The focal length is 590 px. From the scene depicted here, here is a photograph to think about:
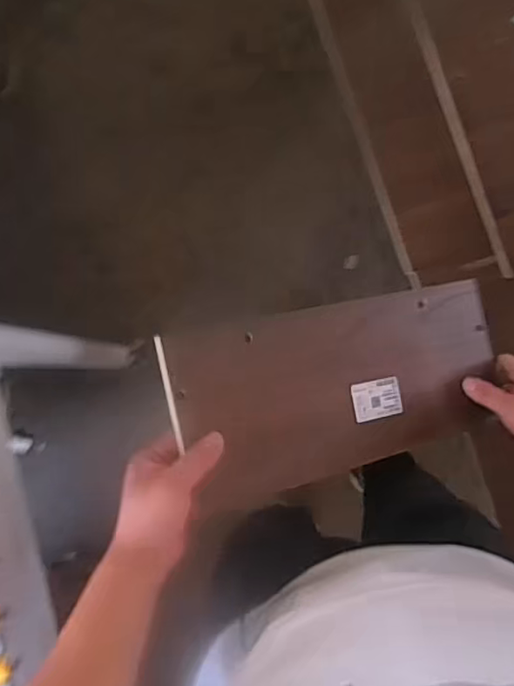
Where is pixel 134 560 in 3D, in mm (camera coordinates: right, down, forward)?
(-105, 188, 514)

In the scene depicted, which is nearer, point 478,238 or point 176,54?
point 478,238

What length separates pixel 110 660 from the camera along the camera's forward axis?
47.9cm

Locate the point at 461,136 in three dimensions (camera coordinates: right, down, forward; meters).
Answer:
(0.311, -0.314, 0.886)

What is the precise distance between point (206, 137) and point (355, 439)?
0.992 meters

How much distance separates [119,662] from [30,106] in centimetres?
131.7

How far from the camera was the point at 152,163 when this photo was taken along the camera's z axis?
140.7 cm

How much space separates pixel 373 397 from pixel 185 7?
3.657 ft

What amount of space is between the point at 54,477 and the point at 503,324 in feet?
3.570

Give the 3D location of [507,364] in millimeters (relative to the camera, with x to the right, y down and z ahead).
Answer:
(301, 26, 697)

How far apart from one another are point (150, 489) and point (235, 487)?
0.330ft

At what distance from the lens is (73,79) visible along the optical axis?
4.606ft

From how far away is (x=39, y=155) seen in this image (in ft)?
4.661

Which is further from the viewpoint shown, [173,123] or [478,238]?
[173,123]

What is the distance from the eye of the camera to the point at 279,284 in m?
1.456

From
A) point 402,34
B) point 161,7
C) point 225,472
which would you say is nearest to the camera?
point 225,472

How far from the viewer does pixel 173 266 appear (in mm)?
1435

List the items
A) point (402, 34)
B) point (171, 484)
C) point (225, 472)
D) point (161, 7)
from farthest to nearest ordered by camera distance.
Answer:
1. point (161, 7)
2. point (402, 34)
3. point (225, 472)
4. point (171, 484)

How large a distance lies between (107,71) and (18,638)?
3.968 feet

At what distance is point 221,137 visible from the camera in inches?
54.67

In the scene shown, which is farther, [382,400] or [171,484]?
[382,400]

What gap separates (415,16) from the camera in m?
0.881

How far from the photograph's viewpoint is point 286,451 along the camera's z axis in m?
0.614
